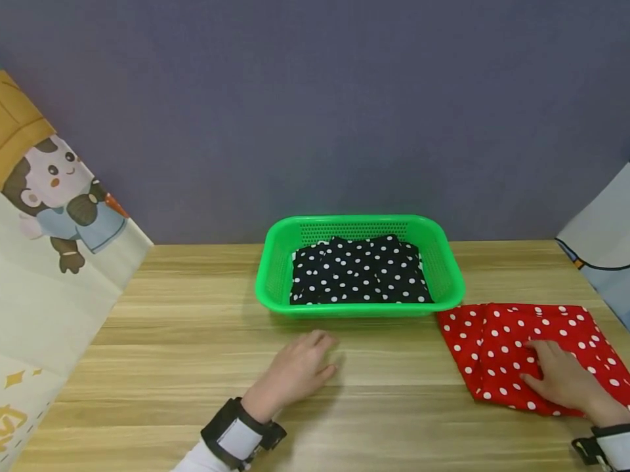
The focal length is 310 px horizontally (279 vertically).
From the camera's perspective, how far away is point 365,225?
69.1cm

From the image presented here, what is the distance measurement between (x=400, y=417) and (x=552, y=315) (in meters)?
0.362

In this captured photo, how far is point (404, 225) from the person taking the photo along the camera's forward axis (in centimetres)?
68.3

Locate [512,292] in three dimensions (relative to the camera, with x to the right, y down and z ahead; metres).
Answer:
(0.410, 0.131, 0.611)

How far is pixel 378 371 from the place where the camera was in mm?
511

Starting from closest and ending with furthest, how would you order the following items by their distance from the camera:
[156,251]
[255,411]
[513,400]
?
[255,411], [513,400], [156,251]

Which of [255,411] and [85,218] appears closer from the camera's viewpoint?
[255,411]

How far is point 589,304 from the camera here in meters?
0.573

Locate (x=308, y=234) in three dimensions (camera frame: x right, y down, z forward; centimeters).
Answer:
(-1.4, -0.3, 71.7)

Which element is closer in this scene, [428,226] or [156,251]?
[428,226]

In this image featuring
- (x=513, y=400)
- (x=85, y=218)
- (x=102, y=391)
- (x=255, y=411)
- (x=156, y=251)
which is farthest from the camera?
(x=156, y=251)

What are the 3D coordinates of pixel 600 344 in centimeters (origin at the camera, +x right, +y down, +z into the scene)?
(50.3, 21.4, 50.9)

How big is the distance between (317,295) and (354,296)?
0.227 feet

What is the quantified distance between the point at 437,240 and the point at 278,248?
1.089ft

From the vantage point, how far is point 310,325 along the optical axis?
0.594 m

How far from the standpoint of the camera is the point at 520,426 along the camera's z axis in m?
0.431

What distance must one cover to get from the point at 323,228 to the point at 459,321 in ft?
1.156

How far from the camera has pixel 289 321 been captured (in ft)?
1.966

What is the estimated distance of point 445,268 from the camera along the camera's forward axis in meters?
0.572

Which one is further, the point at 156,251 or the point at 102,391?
the point at 156,251

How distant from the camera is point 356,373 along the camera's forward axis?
51.2 centimetres

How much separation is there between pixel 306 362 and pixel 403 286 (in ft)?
0.834

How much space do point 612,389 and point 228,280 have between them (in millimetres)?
716
